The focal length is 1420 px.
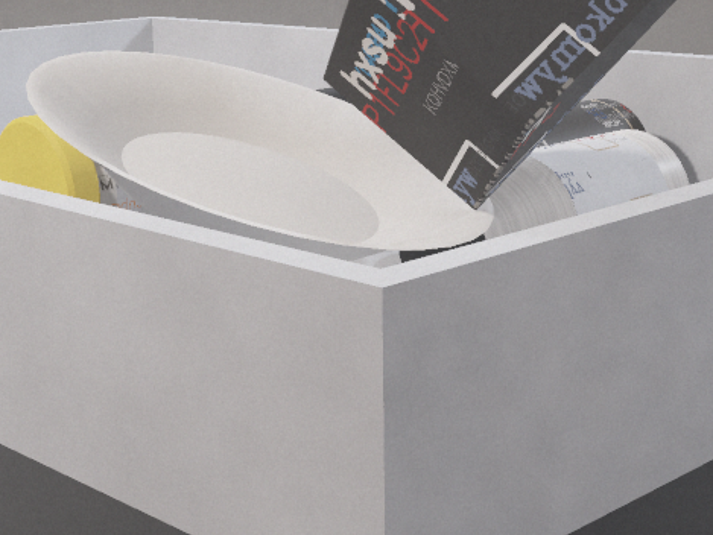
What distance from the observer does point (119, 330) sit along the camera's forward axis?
0.35m

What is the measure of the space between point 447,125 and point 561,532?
15.5cm

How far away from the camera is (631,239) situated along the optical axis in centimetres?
34.5

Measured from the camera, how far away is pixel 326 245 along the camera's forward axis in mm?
416

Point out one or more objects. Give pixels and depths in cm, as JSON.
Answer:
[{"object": "plate", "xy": [248, 155], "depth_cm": 51.0}]

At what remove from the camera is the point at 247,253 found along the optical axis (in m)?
0.31

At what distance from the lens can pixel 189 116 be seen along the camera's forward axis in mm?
519

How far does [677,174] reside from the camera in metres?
0.56

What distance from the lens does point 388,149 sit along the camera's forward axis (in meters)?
0.53

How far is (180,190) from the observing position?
458mm

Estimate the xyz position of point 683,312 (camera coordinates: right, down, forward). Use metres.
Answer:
(0.084, 0.011, 0.367)

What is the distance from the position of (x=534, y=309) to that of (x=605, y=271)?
2.7 centimetres

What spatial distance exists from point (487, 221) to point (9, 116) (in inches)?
19.75

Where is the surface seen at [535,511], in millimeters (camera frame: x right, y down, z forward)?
(42, 57, 335)
